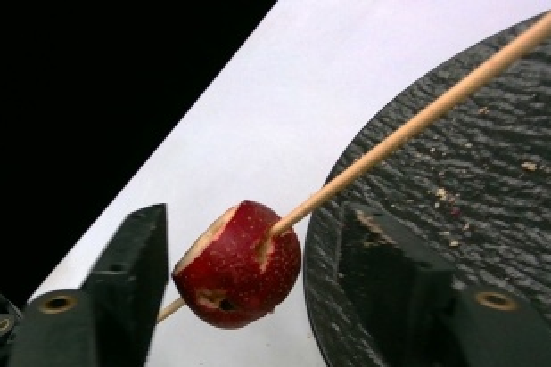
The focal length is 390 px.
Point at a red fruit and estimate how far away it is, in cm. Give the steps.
Position in the image: (234, 273)
Endpoints: (196, 313), (271, 237)
Size in the image = sqrt((271 - 196)^2 + (313 - 237)^2) = 107 px
Physical size ≈ 2.7 cm
Distance = focal length * physical size / size in the image = 390 * 2.7 / 107 = 9.8 cm
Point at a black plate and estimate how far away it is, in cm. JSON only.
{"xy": [491, 184], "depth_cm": 16.0}
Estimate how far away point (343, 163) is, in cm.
20.7
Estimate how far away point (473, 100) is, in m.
0.184
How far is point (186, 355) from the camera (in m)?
0.240
